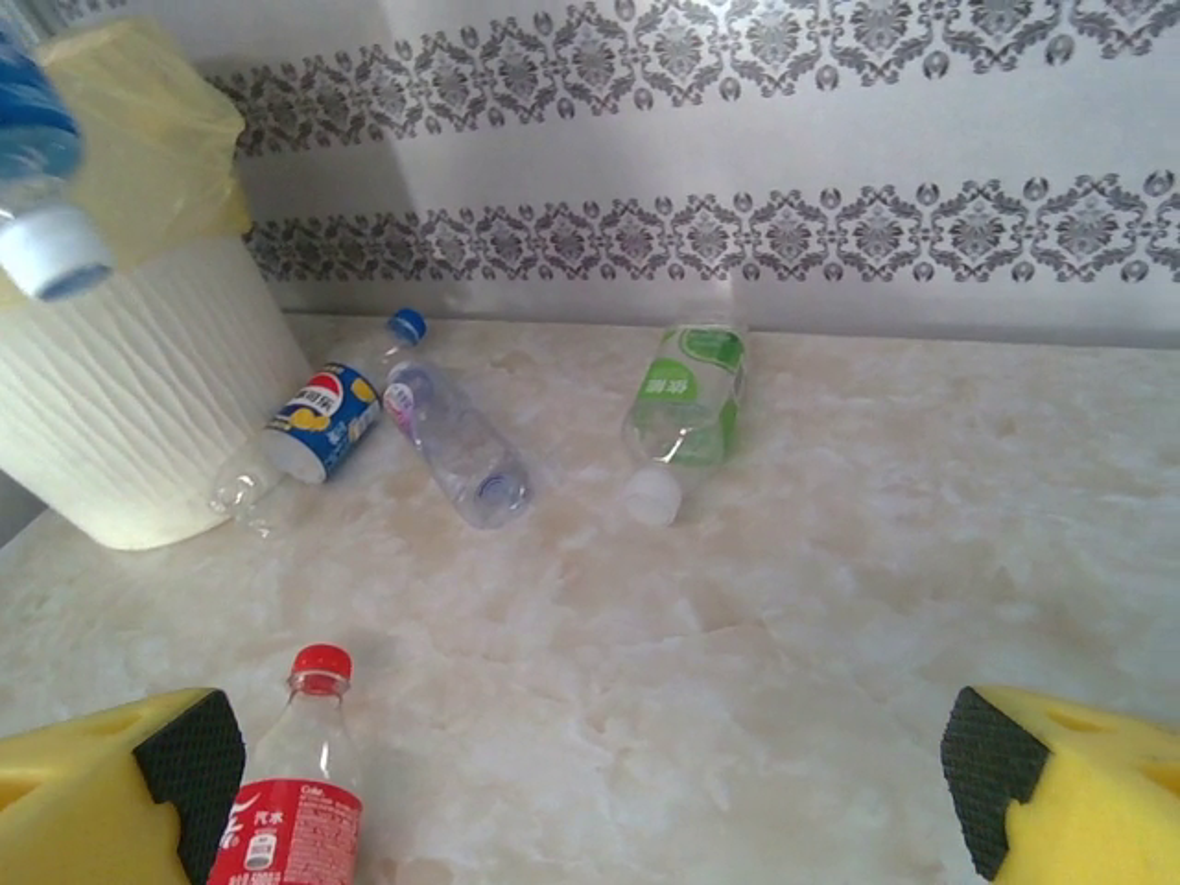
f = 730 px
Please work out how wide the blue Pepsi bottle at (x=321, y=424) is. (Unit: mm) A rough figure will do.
Something like 57mm.
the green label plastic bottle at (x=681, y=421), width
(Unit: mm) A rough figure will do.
Close to 69mm.
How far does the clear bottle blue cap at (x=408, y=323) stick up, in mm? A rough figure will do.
I'd say 46mm.
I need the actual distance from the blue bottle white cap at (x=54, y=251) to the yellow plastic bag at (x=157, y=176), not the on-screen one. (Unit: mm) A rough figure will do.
Close to 215mm.
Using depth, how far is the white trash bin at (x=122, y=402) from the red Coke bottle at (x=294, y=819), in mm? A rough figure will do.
I'd say 310mm.
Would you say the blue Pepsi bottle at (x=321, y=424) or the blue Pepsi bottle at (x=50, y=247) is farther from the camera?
The blue Pepsi bottle at (x=321, y=424) is farther.
